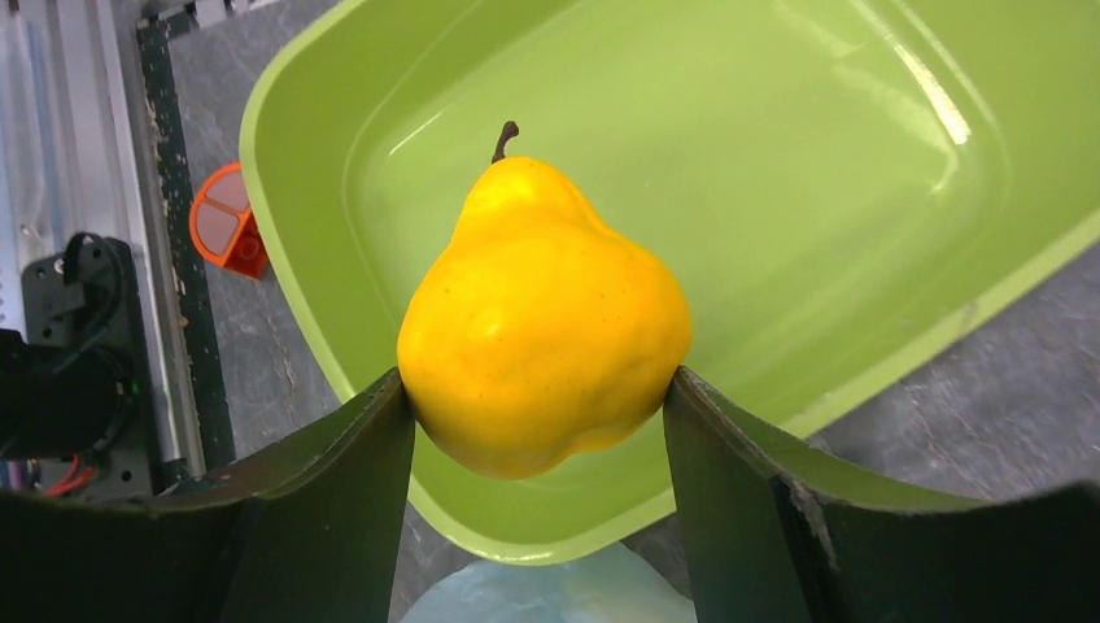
Input: would the pear be more than 2 in across
Output: Yes
Input: Compute the depth of the tub in camera coordinates. Report lengths in inches. Digits only.
Output: 12
